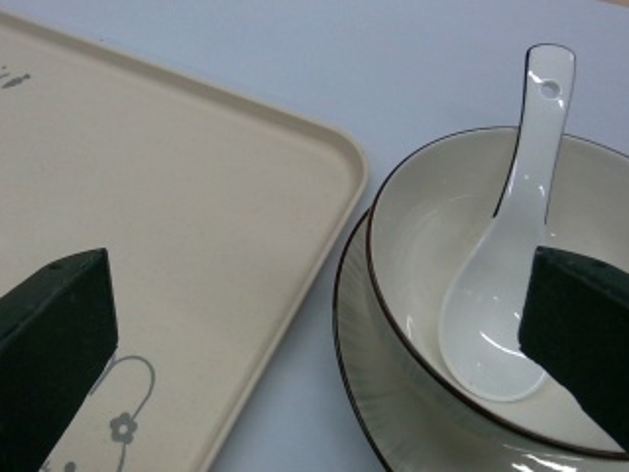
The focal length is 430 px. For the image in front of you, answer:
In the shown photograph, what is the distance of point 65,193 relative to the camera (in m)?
0.229

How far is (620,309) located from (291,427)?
13.4 cm

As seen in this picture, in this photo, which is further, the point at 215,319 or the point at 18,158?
the point at 18,158

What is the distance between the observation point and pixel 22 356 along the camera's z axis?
5.9 cm

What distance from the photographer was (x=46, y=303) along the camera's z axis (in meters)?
0.065

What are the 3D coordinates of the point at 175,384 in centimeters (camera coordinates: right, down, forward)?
(-5.9, 6.4, 17.8)

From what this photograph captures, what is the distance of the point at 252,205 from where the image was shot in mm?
229

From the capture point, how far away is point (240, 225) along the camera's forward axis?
8.75 inches

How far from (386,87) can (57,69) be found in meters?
0.227

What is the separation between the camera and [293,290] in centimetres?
20.4

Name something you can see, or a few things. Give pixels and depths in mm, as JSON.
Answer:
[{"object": "tray", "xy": [109, 166], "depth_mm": 240}, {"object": "spoon", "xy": [515, 225], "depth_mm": 170}, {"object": "bowl", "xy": [622, 197], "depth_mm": 166}, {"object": "plate", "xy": [356, 325], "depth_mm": 169}]

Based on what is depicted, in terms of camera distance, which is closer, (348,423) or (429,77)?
(348,423)

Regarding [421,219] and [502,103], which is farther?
[502,103]

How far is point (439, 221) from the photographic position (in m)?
0.174

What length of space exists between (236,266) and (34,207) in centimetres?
12.1

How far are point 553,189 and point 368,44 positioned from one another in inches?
7.49

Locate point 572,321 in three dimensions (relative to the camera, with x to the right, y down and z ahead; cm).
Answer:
(4.8, 1.6, 8.3)

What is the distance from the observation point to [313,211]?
9.03 inches
